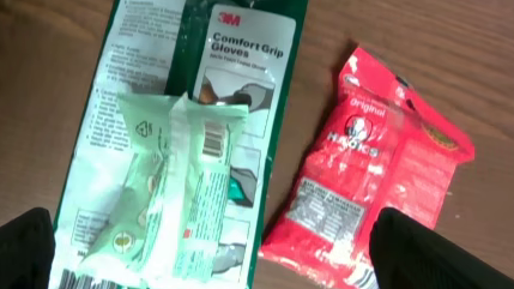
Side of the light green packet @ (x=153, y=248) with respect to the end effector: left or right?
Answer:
Left, no doubt.
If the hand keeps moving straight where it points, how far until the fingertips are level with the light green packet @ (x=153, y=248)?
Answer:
Around 85 mm to go.
